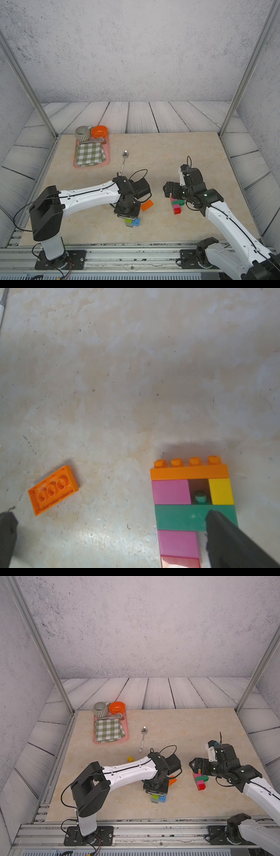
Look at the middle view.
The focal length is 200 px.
Q: Quick one: is the loose orange brick at (52, 490) under 0.01 m wide? Format: JSON
A: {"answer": false}
